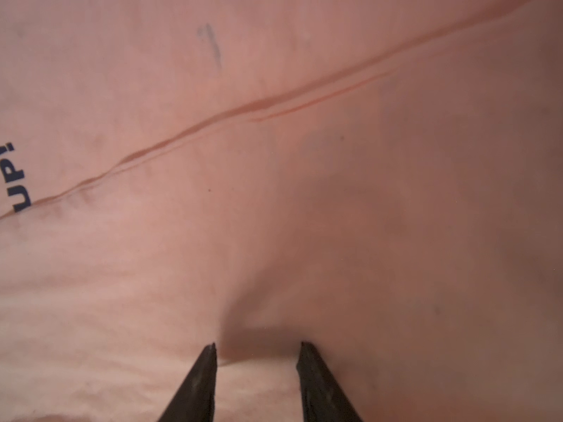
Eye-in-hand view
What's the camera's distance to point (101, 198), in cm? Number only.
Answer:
9.7
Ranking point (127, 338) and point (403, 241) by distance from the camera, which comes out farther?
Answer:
point (127, 338)
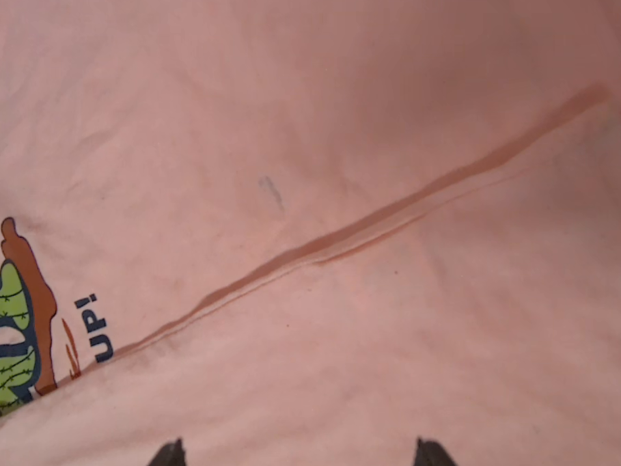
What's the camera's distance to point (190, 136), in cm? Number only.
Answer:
18.9
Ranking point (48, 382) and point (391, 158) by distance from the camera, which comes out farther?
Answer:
point (48, 382)
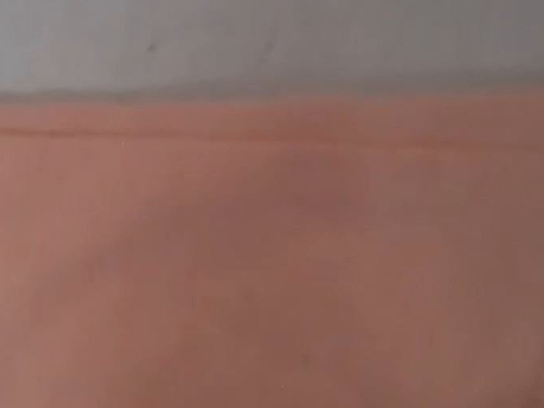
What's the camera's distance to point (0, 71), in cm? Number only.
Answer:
7.6
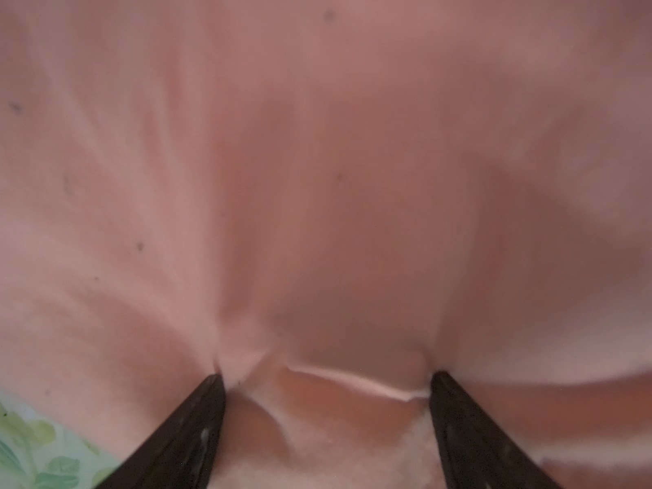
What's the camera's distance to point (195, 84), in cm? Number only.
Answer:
7.5
